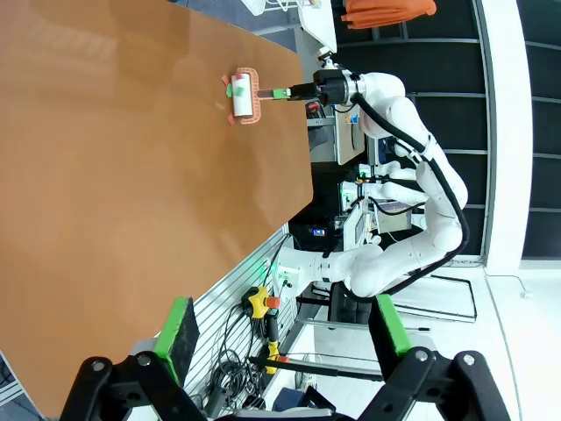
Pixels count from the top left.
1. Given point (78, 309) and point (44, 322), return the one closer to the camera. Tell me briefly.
Point (44, 322).
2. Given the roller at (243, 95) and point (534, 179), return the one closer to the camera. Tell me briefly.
The roller at (243, 95).
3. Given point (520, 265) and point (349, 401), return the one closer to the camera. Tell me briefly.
Point (349, 401).
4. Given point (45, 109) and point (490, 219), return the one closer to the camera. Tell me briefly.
Point (45, 109).
